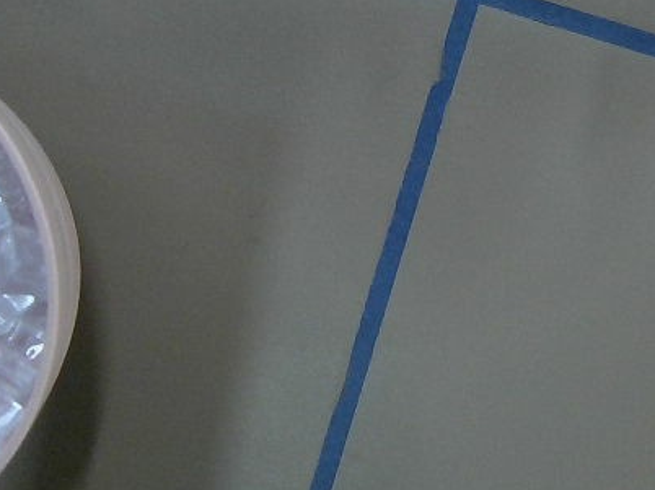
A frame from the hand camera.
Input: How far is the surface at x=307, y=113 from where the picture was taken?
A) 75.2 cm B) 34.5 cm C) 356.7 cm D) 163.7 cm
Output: B)
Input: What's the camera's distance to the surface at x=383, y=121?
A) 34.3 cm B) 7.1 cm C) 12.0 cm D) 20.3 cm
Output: A)
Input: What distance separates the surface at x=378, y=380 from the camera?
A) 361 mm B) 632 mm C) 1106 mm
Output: A)
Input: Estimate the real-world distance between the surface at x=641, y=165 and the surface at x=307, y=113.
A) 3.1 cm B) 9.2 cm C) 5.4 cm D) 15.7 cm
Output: D)
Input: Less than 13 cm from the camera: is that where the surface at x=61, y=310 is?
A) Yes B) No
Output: B)
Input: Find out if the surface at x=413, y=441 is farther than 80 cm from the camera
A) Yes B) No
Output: B)
